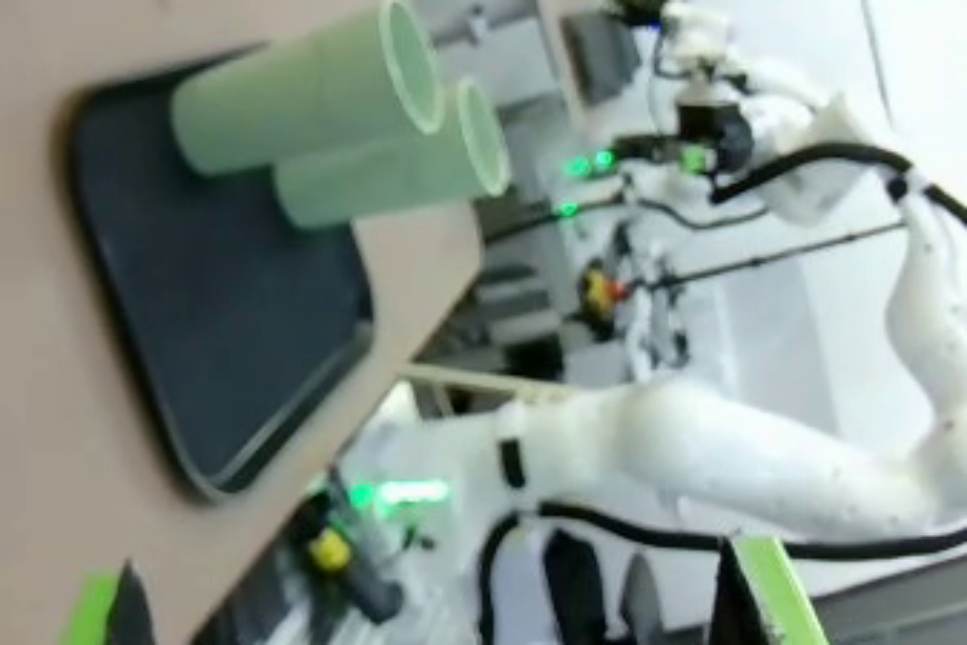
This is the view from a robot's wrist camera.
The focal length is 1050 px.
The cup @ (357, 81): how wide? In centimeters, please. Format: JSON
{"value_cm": 6.9}

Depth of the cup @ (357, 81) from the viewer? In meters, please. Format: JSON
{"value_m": 0.611}

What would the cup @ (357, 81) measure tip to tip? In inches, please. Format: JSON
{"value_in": 6.9}

